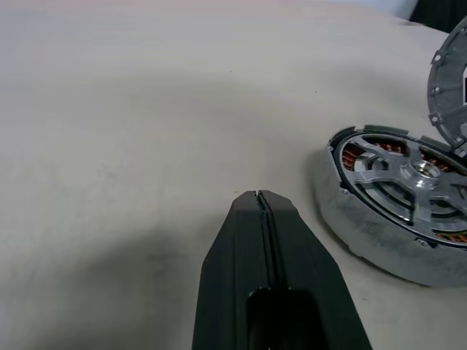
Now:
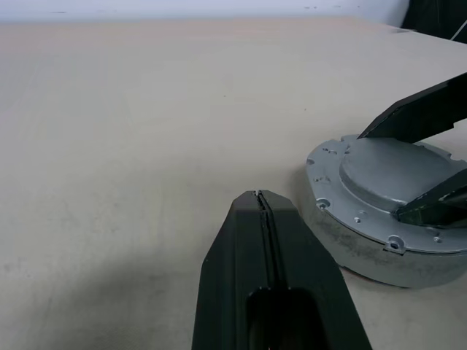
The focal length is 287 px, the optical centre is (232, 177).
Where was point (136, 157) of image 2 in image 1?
[137, 127]
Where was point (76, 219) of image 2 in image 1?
[68, 188]
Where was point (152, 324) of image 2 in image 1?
[151, 308]
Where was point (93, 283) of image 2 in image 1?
[86, 259]
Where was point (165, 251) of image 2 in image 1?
[166, 229]
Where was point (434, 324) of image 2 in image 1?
[454, 324]
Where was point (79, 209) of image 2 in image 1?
[72, 178]
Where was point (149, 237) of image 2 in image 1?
[150, 213]
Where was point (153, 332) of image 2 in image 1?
[153, 317]
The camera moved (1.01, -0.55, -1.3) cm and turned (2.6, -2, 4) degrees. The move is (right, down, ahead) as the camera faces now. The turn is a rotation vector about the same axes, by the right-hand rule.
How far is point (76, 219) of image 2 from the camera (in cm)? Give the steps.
Match in image 1: (68, 188)
Lens distortion: small
Corrected for the turn = (68, 188) rotated by (-2.6, 2, -4) degrees = (82, 212)
Disparity in y = 212 - 219 = -7 px, too small to triangulate
Estimated depth ≈ 15.6 cm
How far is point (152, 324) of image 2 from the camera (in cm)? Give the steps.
Match in image 1: (151, 308)
Lens distortion: small
Corrected for the turn = (151, 308) rotated by (-2.6, 2, -4) degrees = (170, 328)
Disparity in x = 170 - 152 = 18 px
Pixels from centre = 170 - 232 = -62 px
Depth = (focal length × move right - pixels from centre × move ahead) / disparity = (287 × 1.01 - (-62) × (-1.3)) / 18 = (289.87 - 80.6) / 18 = 209.27 / 18 = 11.6 cm
